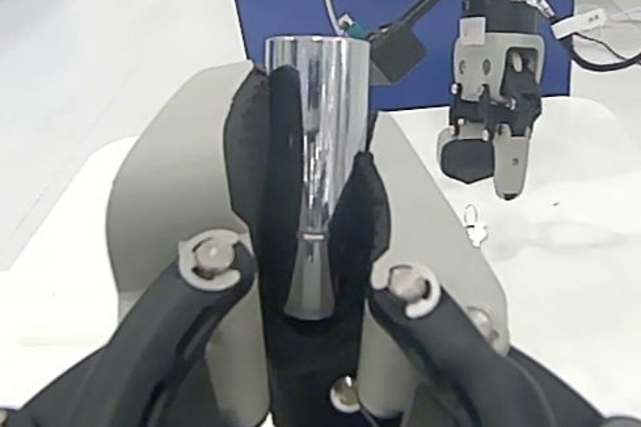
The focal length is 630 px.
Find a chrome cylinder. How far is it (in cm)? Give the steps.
Pixel: (333, 70)
Edge pixels: (317, 36), (317, 318)
Span in pixels = 318 - 36 = 282 px
True span ~ 5.1 cm
Distance = focal length * true span / span in pixels = 630 * 5.1 / 282 = 11.4 cm
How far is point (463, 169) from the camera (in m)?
0.49
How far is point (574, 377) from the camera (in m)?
0.39
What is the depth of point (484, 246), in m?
0.51
